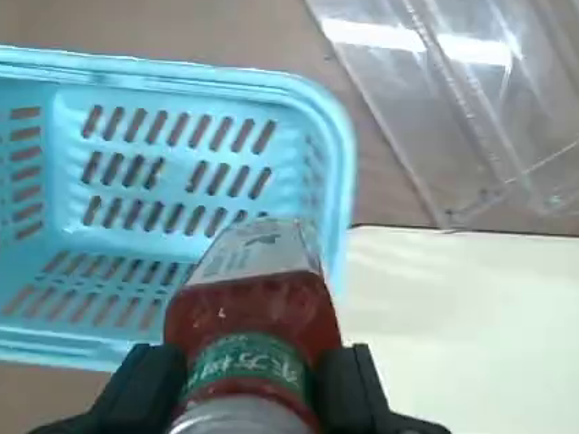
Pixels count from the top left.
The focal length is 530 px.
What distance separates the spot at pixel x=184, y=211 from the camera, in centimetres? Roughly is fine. Approx. 55 cm
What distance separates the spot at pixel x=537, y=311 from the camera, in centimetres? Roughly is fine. Approx. 57 cm
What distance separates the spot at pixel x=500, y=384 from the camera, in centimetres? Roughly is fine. Approx. 60 cm
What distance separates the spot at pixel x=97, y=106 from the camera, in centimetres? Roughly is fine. Approx. 52 cm
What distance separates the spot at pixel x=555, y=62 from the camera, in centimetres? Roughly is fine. Approx. 50 cm
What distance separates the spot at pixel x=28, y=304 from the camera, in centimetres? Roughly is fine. Approx. 45 cm
